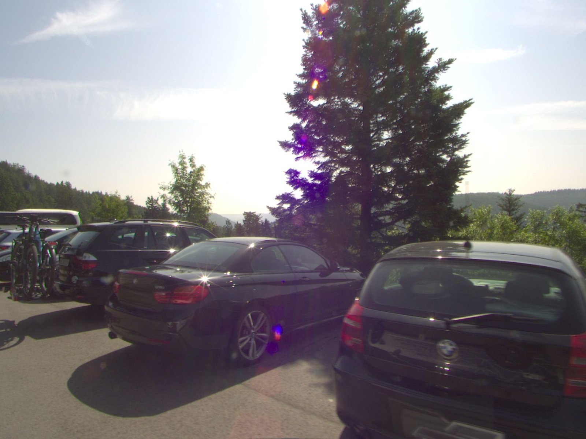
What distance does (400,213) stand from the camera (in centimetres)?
1262

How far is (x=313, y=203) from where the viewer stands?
35.2 feet

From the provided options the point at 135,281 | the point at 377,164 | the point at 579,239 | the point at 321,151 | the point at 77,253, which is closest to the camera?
the point at 135,281

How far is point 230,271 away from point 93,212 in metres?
26.5

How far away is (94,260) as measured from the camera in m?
5.73

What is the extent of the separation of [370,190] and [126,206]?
23141mm

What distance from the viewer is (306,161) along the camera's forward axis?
12799 mm

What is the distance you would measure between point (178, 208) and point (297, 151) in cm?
519

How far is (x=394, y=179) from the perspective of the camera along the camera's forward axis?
10645mm

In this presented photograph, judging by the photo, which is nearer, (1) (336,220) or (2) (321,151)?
(1) (336,220)

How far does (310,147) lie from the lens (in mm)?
12264

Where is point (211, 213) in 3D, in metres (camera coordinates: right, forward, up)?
(-3.43, 15.01, 0.26)

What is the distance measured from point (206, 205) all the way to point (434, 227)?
8563mm

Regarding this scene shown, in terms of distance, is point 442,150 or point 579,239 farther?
point 579,239

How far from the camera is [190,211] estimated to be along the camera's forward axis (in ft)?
47.8

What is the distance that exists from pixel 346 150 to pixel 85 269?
914 centimetres

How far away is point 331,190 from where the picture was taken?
10668 millimetres

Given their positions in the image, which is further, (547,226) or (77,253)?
(547,226)

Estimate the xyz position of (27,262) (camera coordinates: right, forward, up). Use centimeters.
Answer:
(-394, 525, -62)

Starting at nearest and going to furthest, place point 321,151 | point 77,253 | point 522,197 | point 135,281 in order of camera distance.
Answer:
point 135,281
point 77,253
point 321,151
point 522,197

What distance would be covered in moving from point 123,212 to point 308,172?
22.5 meters

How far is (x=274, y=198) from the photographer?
1224 cm

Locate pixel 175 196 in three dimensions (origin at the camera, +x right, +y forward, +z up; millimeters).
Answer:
(-4821, 14770, 925)
